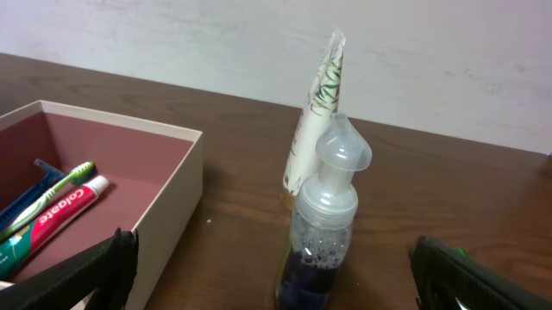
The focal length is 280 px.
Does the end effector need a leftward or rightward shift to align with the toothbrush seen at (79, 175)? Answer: Left
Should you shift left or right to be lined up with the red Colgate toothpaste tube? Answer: Left
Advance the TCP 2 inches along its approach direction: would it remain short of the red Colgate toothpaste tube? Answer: Yes
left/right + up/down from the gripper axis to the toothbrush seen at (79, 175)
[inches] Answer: 8.5 inches left, 3.1 inches down
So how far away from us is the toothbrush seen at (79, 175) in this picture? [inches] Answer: 12.1 inches
